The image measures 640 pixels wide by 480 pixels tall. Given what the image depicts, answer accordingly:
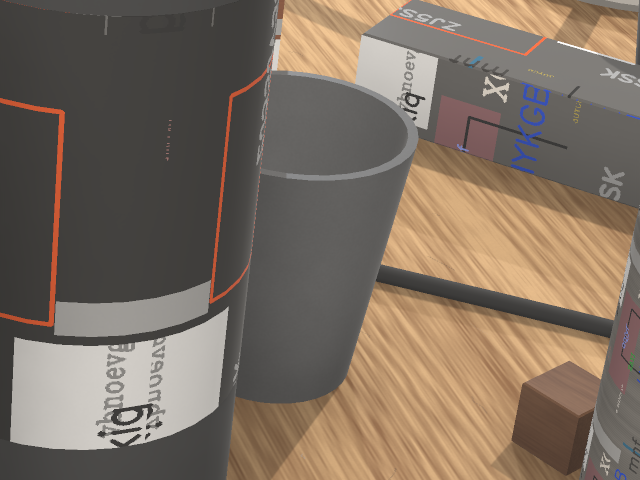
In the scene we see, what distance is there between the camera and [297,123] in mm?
584

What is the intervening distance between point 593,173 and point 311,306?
7.61 inches

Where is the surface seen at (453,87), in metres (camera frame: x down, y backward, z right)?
(-0.057, -0.719, 0.050)

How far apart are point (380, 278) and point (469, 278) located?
1.29 inches

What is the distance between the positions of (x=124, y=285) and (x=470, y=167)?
0.29 m

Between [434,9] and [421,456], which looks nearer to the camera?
[421,456]

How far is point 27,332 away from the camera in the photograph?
0.46 metres

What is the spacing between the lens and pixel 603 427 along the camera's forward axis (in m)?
0.50

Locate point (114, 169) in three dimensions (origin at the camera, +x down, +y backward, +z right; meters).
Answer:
(-0.016, -0.434, -0.046)

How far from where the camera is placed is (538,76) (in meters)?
0.71

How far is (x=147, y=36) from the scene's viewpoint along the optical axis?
1.378ft

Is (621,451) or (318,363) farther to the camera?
(318,363)

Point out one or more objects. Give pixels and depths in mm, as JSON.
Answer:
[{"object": "cup", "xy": [318, 231], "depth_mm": 532}]

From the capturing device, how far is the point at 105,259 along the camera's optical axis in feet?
1.46

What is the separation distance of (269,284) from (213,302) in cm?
7.2

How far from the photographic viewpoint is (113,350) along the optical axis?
459mm

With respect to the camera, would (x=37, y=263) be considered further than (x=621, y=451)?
No

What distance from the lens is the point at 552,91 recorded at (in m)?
0.70
